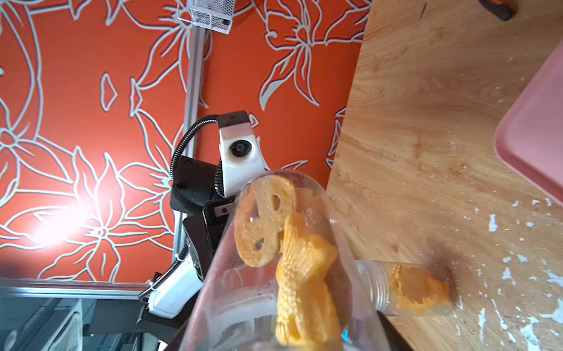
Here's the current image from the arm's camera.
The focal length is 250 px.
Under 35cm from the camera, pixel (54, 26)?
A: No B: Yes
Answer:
A: No
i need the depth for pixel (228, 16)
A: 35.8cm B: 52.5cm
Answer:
B: 52.5cm
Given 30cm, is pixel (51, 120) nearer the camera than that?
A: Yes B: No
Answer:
B: No
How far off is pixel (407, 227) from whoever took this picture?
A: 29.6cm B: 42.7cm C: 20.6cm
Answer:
B: 42.7cm
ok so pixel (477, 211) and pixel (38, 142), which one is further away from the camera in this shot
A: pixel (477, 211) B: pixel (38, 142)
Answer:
B: pixel (38, 142)
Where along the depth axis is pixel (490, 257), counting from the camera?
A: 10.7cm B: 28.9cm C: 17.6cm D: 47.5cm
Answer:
B: 28.9cm
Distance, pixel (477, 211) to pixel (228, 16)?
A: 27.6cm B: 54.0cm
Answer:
B: 54.0cm
